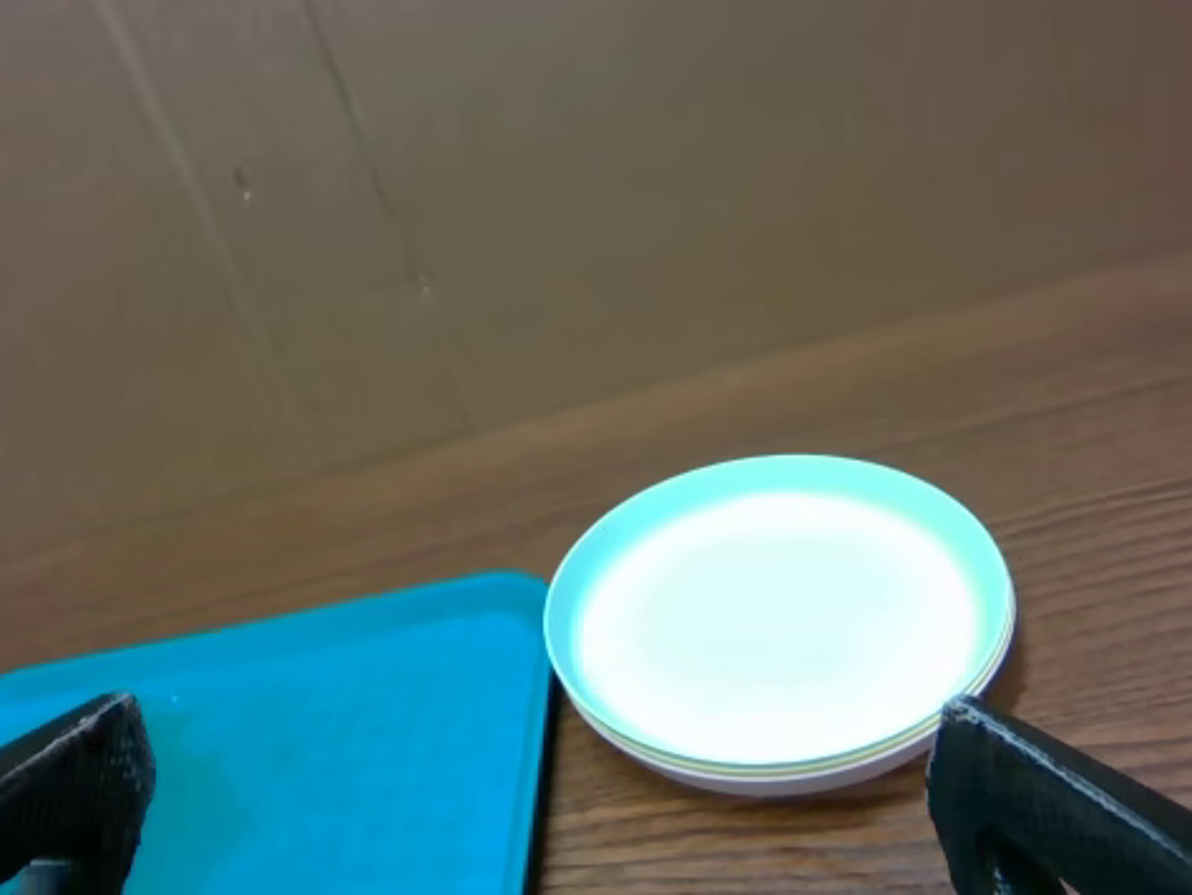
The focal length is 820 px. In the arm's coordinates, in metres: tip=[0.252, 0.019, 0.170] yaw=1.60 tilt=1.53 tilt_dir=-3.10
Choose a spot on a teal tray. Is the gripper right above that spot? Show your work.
Teal tray: pixel (350, 717)
Spot straight below the gripper: below the image
Offset right in the image: about -0.157 m
Offset up in the image: about 0.219 m
Image right, in the arm's axes = (cos(yaw), sin(yaw)) = (cos(1.60), sin(1.60)) = (-0.029, 1.000)
Image up, in the arm's axes = (-sin(yaw), cos(yaw)) = (-1.000, -0.029)
Move = offset right * image right + offset up * image up = -0.157 * (-0.029, 1.000) + 0.219 * (-1.000, -0.029) = (-0.214, -0.163) m
Target = tip + move = (0.252, 0.019) + (-0.214, -0.163) = (0.038, -0.144) m
Length of the move = sqrt((-0.214)^2 + (-0.163)^2) = 0.269 m
Lined up (within 0.02 m)? 0.269 >= 0.02, so no
